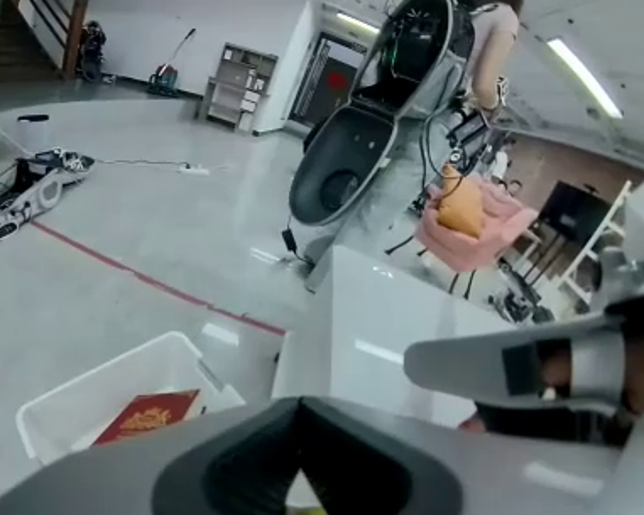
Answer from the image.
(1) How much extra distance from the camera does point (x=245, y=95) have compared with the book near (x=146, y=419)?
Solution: Around 2.86 m
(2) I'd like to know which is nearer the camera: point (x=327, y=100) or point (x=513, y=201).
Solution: Point (x=513, y=201)
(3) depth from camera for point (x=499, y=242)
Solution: Around 1.44 m
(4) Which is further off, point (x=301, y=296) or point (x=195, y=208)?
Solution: Point (x=195, y=208)
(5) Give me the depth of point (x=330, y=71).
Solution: Around 5.94 m
